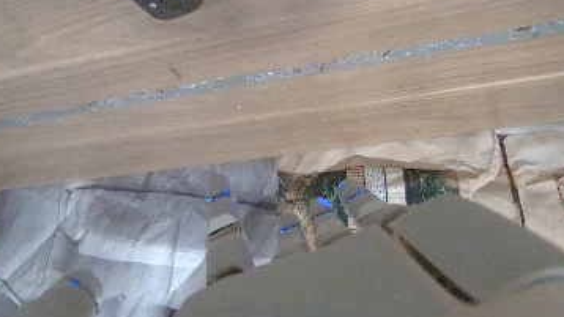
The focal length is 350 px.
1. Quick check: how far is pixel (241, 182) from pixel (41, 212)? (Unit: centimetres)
I'd say 40.0 cm.
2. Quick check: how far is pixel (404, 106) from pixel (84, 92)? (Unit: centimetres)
I'd say 36.0 cm.
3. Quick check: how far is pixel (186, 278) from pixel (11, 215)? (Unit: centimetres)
I'd say 38.3 cm.
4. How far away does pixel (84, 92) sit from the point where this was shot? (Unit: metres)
0.347 m.
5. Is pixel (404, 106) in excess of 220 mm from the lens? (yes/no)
Yes.
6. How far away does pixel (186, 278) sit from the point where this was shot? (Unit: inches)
23.6 in from the camera.
